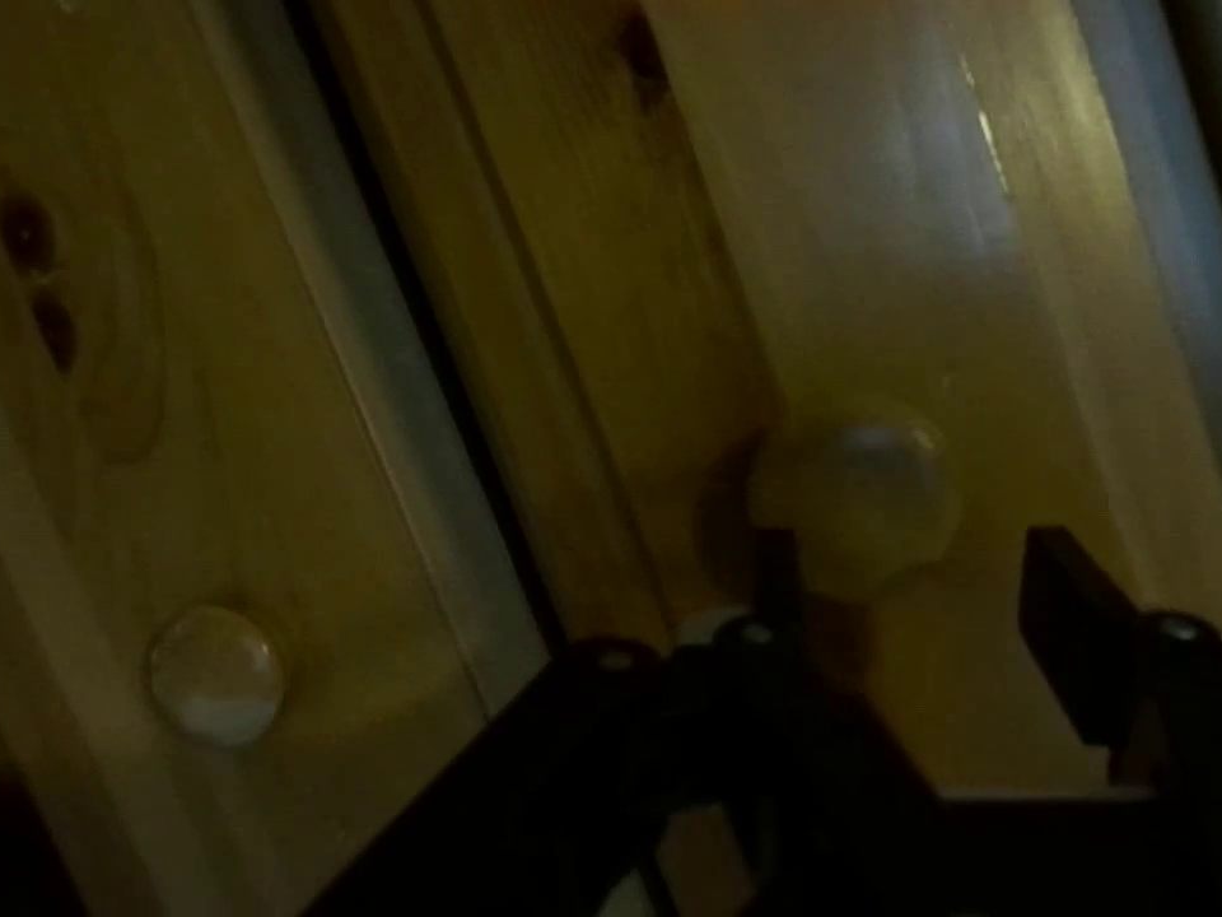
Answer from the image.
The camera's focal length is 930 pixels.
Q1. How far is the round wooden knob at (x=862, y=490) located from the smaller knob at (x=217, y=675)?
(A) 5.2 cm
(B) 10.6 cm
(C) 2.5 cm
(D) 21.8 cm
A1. (D)

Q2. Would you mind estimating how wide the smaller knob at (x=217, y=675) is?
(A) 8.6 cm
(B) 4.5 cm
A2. (B)

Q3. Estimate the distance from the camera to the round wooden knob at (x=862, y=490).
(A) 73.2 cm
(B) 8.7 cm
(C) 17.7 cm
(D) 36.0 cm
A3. (C)

